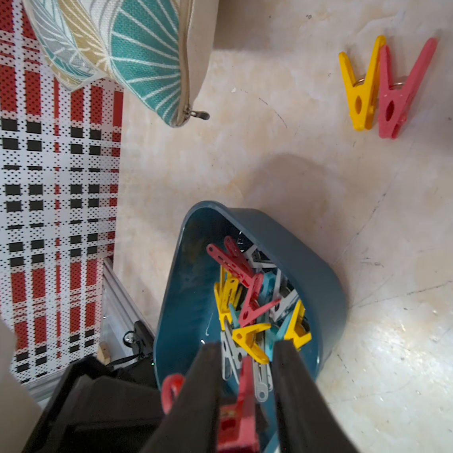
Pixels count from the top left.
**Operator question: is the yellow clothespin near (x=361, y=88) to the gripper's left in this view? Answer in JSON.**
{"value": false}

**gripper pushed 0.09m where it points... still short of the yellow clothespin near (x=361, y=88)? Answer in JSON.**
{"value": true}

